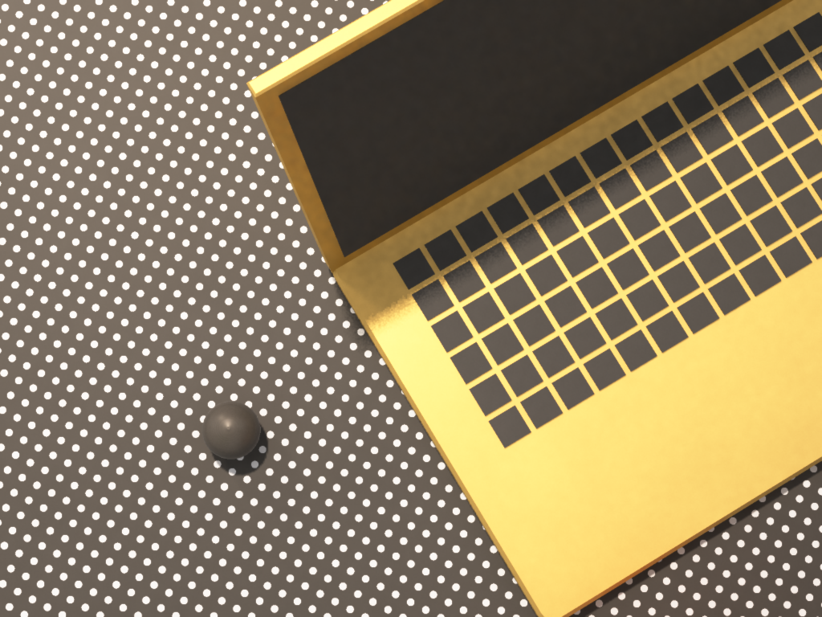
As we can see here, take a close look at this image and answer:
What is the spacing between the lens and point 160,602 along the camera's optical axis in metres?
0.845

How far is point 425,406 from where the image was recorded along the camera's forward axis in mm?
848

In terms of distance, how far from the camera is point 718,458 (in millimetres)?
846

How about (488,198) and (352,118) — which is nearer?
(352,118)

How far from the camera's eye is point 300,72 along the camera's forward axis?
2.224ft

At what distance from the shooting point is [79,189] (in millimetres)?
875

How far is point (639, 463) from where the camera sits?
33.28 inches

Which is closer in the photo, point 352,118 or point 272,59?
point 352,118

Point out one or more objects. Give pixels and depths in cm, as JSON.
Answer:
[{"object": "laptop", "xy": [578, 255], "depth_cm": 85.9}]

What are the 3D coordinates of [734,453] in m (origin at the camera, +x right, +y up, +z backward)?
(0.165, -0.074, -0.847)

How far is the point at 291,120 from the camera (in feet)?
2.314

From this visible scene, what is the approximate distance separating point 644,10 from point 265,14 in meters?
0.212

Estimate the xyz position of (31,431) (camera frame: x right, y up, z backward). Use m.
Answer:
(-0.196, -0.064, -0.856)

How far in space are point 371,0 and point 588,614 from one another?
34.3cm

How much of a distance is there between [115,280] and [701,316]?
30.5cm

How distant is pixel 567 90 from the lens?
32.48 inches

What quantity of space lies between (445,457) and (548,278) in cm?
10.7
